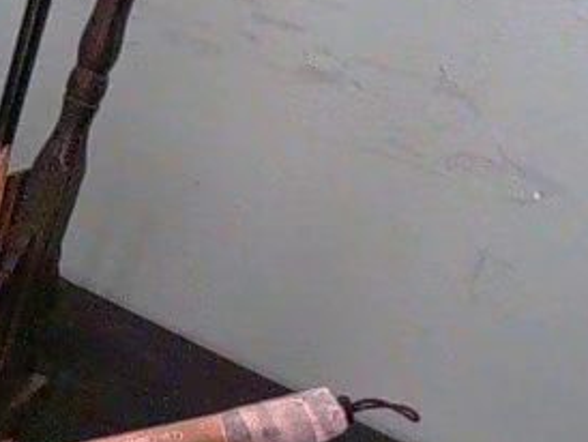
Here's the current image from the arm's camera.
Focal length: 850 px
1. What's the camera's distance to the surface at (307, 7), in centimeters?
42.0 cm
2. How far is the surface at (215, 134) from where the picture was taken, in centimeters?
44.8 cm
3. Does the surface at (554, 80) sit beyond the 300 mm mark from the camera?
yes
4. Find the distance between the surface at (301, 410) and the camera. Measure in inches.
8.8 in
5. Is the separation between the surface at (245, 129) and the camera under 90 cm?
yes
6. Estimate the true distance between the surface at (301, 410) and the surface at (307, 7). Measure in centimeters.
25.0 cm
